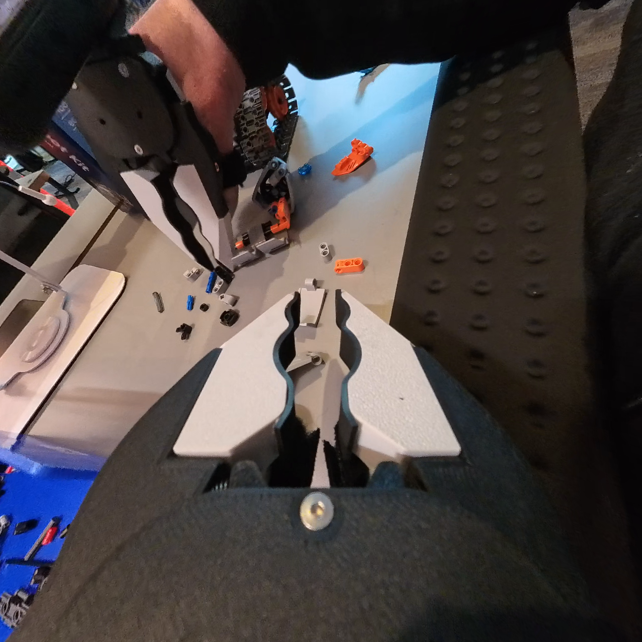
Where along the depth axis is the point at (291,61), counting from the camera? 225 mm
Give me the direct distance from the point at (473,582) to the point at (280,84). 472 mm
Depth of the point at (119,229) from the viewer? 426 mm
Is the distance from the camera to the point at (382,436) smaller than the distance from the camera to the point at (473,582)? no
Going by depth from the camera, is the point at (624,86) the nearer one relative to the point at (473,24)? yes
